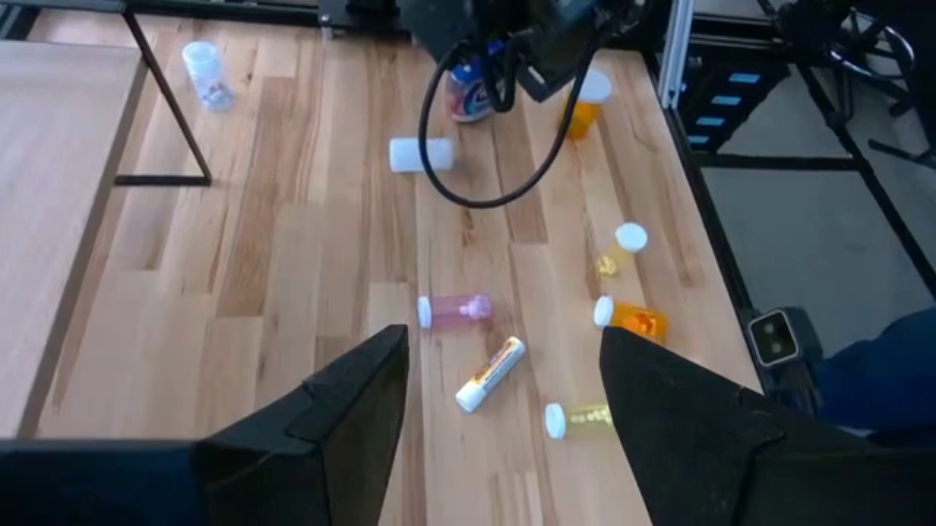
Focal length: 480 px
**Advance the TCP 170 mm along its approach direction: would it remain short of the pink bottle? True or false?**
true

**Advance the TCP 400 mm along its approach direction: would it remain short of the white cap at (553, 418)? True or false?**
false

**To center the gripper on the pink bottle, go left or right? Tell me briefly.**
Should be left.

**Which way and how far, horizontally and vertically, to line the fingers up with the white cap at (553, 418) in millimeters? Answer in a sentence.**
You'd go 56 mm right and 191 mm down.

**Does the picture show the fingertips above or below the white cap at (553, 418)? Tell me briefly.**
The fingertips appear above the white cap at (553, 418) in the picture.

